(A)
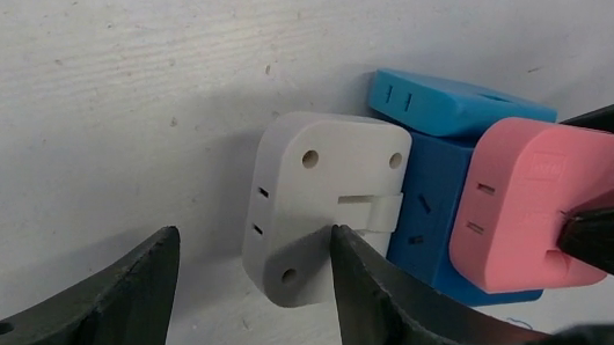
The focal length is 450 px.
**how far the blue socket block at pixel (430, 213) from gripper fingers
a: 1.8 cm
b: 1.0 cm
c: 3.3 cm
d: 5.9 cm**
d

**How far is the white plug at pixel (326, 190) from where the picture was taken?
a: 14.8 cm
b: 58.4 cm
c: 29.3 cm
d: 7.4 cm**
a

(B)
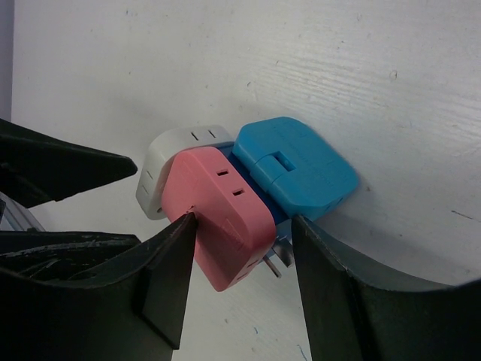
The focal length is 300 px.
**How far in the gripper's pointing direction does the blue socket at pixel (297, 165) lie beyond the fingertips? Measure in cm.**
2.8 cm

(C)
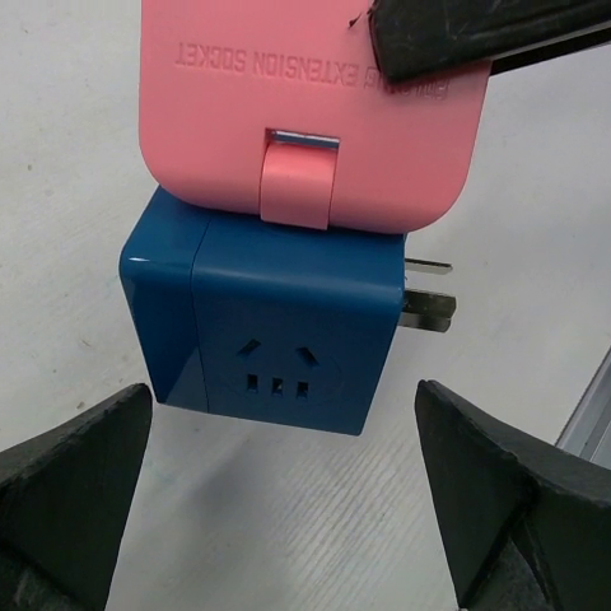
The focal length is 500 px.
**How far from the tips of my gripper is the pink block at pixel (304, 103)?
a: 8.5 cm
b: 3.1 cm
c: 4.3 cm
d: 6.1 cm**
a

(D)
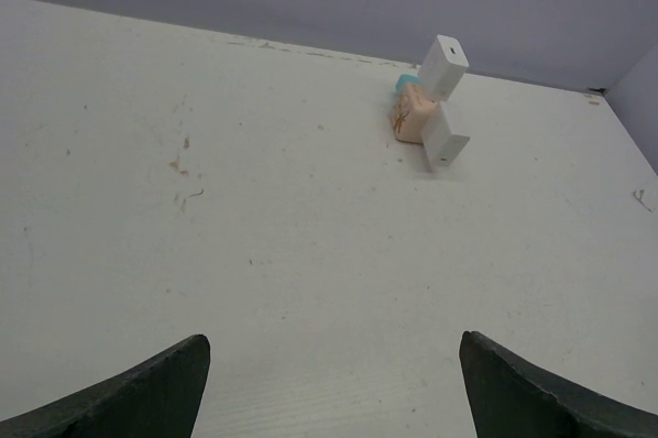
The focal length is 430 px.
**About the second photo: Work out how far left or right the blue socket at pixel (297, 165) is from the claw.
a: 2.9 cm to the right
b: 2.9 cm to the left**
a

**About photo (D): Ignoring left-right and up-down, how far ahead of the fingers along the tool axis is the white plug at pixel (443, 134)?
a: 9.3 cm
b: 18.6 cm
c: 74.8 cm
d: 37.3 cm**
d

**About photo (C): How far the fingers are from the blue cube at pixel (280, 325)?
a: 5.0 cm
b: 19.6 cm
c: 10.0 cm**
a

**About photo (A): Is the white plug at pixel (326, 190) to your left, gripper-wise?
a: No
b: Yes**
a

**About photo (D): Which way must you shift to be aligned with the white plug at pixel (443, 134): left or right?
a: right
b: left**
a

